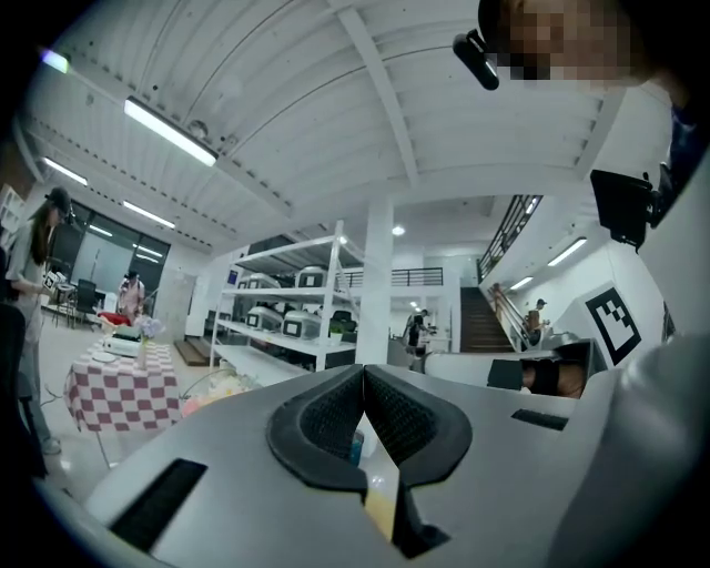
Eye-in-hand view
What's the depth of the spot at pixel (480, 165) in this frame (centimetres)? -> I'd say 143.9 centimetres.
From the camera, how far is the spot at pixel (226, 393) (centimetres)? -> Roughly 24.0 centimetres.
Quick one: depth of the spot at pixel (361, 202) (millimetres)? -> It's roughly 2057 millimetres from the lens.
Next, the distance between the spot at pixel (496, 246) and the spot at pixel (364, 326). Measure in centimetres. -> Looks like 539.4 centimetres.
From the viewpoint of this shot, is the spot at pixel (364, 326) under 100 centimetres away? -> no
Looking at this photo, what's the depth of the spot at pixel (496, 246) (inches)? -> Approximately 173.4 inches.
